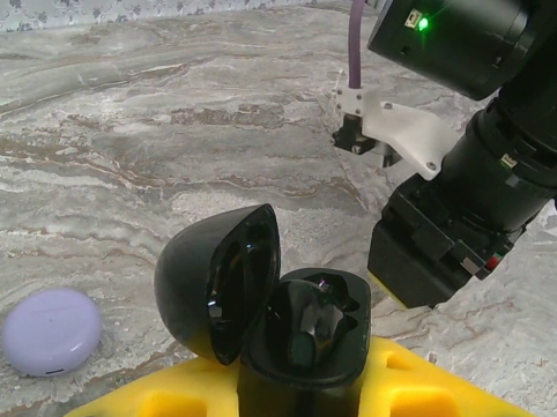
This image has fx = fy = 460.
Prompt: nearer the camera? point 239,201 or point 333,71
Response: point 239,201

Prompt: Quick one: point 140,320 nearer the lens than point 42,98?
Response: yes

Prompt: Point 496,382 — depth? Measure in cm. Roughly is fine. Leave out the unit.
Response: 30

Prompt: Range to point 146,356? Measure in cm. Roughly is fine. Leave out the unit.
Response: 27

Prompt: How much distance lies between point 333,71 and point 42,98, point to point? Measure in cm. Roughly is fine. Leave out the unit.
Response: 34

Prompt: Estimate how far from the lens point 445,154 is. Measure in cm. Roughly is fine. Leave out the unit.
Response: 26

